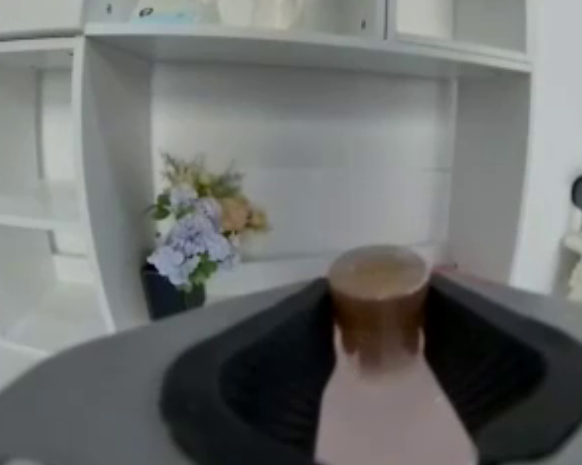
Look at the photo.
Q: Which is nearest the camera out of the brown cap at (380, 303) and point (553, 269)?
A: The brown cap at (380, 303)
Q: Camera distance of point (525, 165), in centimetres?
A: ~41.7 centimetres
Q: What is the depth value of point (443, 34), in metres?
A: ~0.512 metres
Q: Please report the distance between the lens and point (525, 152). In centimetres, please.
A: ~40.8 centimetres
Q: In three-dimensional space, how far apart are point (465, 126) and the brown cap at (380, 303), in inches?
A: ~24.8 inches
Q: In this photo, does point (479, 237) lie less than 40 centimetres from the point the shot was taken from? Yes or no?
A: No
